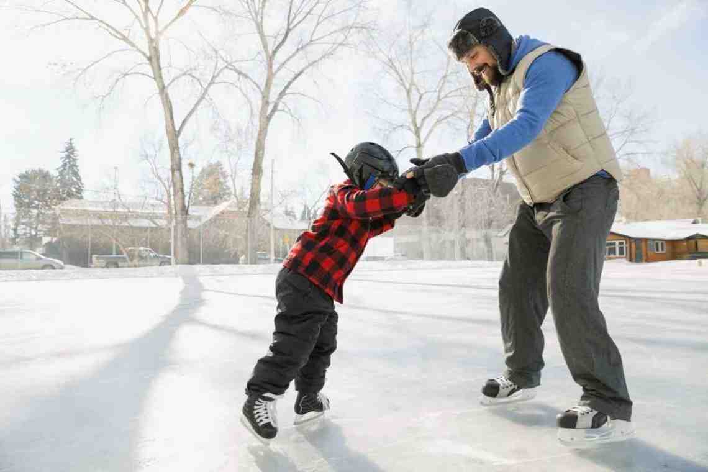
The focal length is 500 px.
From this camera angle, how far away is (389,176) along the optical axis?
1741 millimetres

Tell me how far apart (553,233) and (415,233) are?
22661 mm

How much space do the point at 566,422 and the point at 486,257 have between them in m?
22.6

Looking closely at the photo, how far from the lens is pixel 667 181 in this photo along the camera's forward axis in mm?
43156

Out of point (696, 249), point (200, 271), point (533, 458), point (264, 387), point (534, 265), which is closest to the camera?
point (533, 458)

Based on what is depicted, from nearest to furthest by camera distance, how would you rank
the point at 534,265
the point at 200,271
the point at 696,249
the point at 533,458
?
the point at 533,458, the point at 534,265, the point at 200,271, the point at 696,249

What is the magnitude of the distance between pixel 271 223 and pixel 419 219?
1132 cm

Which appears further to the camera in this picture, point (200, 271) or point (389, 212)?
point (200, 271)

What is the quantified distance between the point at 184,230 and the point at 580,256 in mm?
14148

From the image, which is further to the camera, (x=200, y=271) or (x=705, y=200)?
(x=705, y=200)

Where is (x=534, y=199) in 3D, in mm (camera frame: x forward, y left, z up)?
(1849, -668, 134)

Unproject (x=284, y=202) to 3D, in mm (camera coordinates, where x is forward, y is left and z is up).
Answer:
(34250, 4791, 2321)

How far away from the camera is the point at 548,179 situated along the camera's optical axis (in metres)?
1.75

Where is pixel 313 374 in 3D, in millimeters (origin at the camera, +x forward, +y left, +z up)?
(1807, 145, -502)

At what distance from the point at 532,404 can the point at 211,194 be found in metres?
48.5

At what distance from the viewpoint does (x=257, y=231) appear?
15922 mm

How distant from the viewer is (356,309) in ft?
15.7

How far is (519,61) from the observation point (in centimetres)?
174

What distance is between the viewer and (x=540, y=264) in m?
1.97

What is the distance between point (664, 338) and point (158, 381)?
2.99 meters

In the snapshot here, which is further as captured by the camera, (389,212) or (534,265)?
(534,265)

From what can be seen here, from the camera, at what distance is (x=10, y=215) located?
517 inches

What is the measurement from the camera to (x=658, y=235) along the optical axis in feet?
90.7
